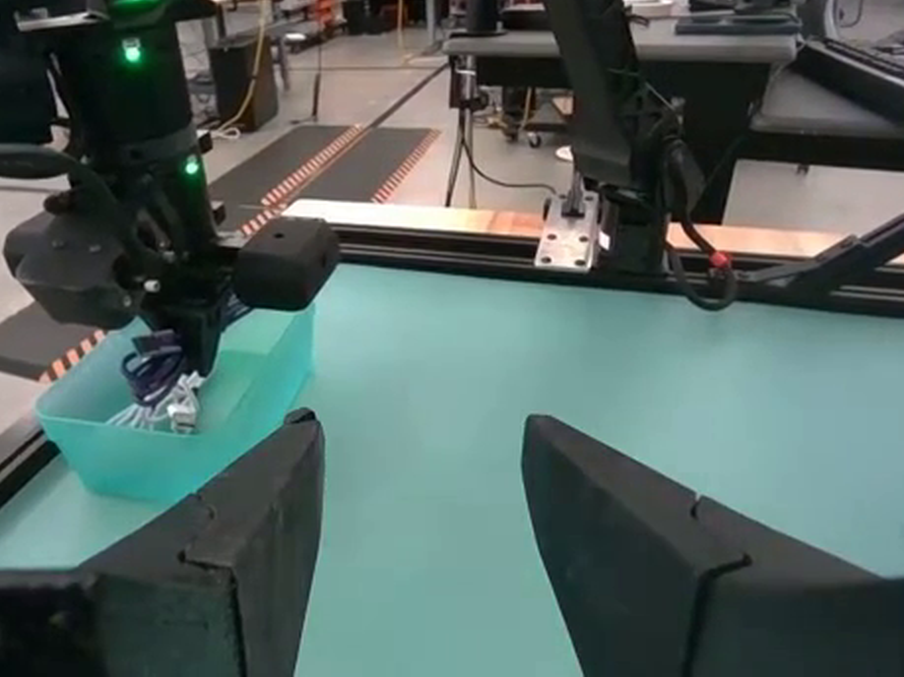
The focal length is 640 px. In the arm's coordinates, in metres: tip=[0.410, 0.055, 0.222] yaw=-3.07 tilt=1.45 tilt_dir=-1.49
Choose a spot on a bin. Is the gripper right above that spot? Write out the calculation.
Bin: at (227, 431)
Spot straight below the gripper: below the image
Gap right in the image ≈ -0.097 m
Gap up in the image ≈ 0.207 m
Image right, in the arm's axes = (cos(yaw), sin(yaw)) = (cos(-3.07), sin(-3.07)) = (-0.997, -0.072)
Image up, in the arm's axes = (-sin(yaw), cos(yaw)) = (0.072, -0.997)
Move = gap right × image right + gap up × image up = -0.097 × (-0.997, -0.072) + 0.207 × (0.072, -0.997) = (0.112, -0.199) m
Goal = tip + move = (0.410, 0.055) + (0.112, -0.199) = (0.522, -0.144) m
Length of the move = √(0.112² + (-0.199)²) = 0.228 m
Lined up (within 0.02 m)? 0.228 ≥ 0.02, so no
